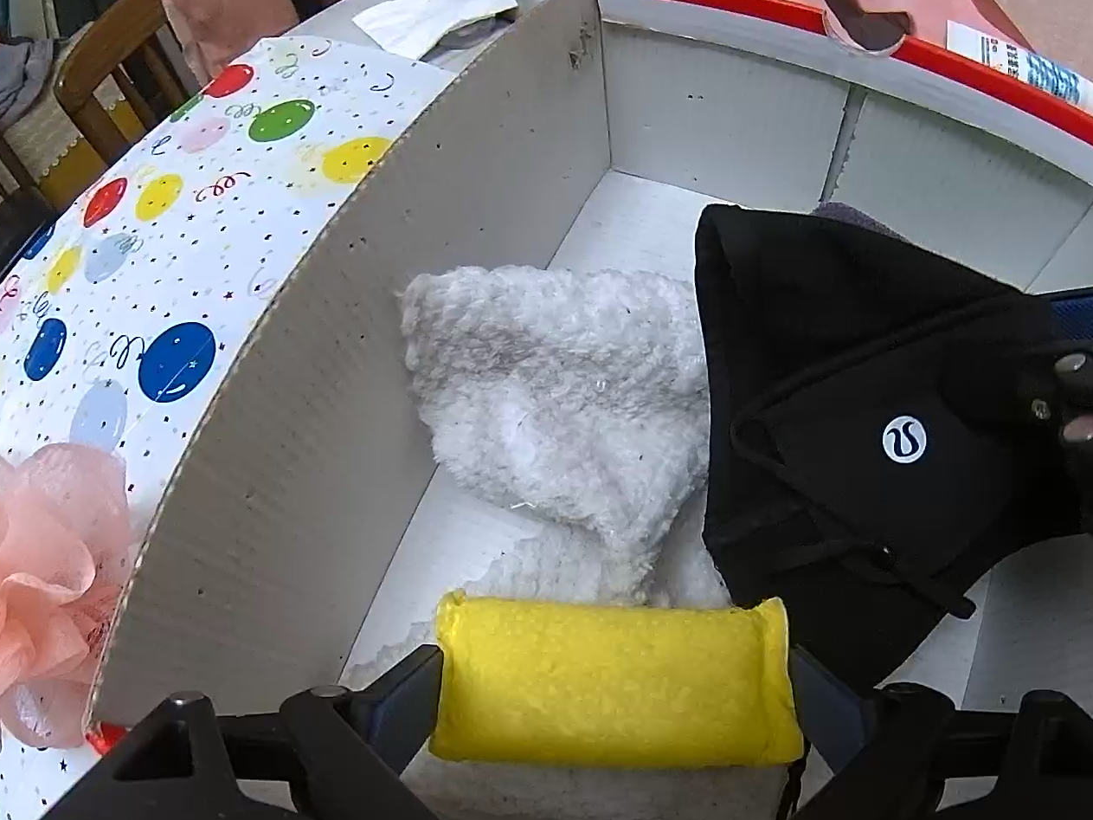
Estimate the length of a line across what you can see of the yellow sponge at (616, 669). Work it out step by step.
True size: about 3.6 cm
Edges: (614, 769), (618, 606)
Size in pixels = sqrt((618 - 614)^2 + (769 - 606)^2) = 163 px
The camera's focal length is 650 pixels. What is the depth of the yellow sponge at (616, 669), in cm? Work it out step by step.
Distance from the camera = focal length * true size / size in pixels = 650 * 3.6 / 163 = 14.4 cm
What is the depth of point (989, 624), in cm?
18.7
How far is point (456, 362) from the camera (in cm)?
17.9
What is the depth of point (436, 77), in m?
0.301
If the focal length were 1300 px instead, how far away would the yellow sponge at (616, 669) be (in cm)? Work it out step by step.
Distance from the camera = focal length * true size / size in pixels = 1300 * 3.6 / 163 = 28.7 cm
